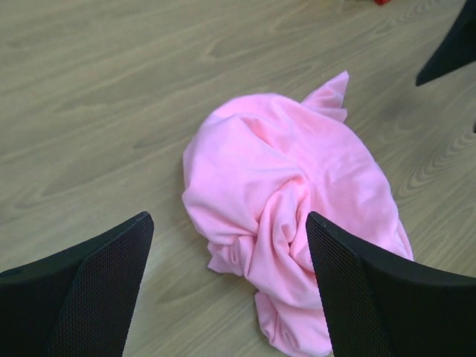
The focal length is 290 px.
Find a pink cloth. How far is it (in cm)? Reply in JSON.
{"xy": [271, 159], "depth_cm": 28.1}
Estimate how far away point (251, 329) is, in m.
0.28
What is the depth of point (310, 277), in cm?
25.0
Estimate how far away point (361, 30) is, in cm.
45.0
